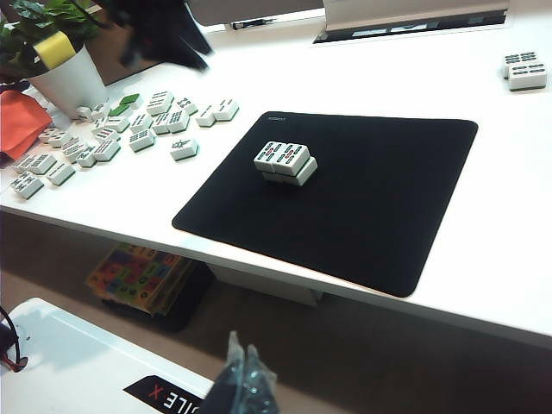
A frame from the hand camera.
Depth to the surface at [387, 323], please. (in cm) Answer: ~115.6 centimeters
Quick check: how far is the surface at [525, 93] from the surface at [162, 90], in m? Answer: ~0.761 meters
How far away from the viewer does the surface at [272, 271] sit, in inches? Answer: ~18.6 inches
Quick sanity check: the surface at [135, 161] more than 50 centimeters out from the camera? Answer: Yep
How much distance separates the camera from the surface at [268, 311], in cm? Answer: ~130.8 centimeters
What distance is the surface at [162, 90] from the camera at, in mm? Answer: ~957 millimeters
